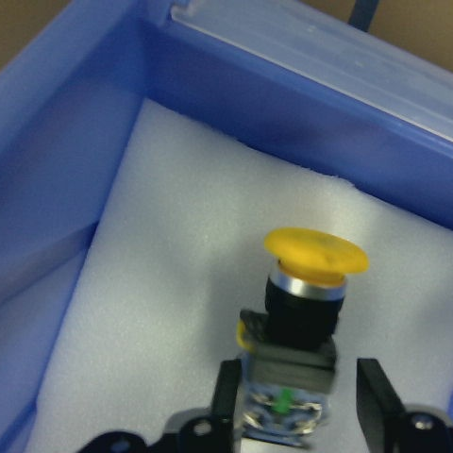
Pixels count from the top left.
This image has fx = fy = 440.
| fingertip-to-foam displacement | 49 mm to the left; 41 mm up; 25 mm forward |
